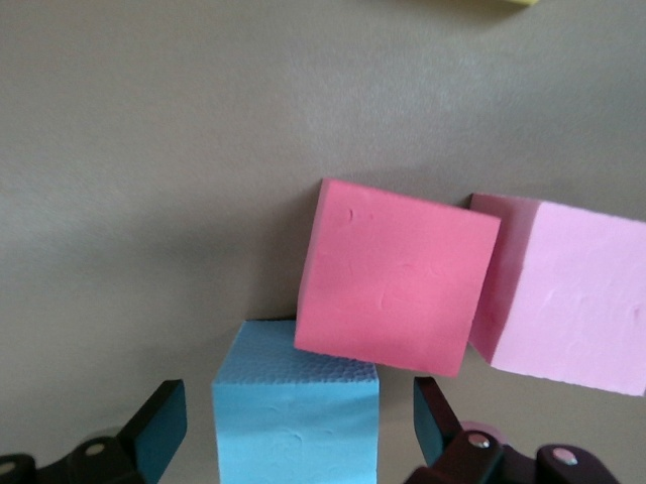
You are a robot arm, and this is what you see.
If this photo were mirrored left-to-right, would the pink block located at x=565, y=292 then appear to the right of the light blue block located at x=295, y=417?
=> no
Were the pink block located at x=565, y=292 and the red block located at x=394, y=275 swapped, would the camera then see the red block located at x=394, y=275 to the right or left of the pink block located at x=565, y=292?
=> right
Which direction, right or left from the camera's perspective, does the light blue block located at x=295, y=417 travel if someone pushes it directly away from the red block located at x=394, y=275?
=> left
